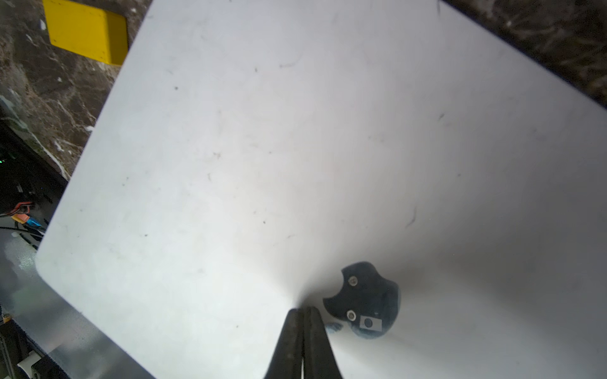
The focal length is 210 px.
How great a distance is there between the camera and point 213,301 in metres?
0.105

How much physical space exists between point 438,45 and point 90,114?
0.841 ft

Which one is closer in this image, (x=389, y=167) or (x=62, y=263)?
(x=389, y=167)

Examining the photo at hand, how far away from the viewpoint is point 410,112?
8.3 centimetres

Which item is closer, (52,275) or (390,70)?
(390,70)

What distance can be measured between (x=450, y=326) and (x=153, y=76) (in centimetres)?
17.4

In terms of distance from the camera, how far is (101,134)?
0.105m

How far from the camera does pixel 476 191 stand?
88mm

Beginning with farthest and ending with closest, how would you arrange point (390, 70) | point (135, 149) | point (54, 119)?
1. point (54, 119)
2. point (135, 149)
3. point (390, 70)

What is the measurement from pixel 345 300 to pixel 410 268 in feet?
0.110

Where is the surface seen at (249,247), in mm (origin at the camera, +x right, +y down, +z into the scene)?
(-24, 23, 100)

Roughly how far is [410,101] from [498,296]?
90mm

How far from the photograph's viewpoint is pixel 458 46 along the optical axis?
0.261 feet

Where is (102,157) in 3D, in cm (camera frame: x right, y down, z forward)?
(-9.9, -1.8, 10.6)

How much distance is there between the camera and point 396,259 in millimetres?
98

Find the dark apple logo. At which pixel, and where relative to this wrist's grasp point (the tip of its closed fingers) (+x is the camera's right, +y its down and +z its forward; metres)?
(364, 299), offset (0.030, -0.004, 0.006)

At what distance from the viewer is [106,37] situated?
0.453 ft

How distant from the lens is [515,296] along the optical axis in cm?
9.4
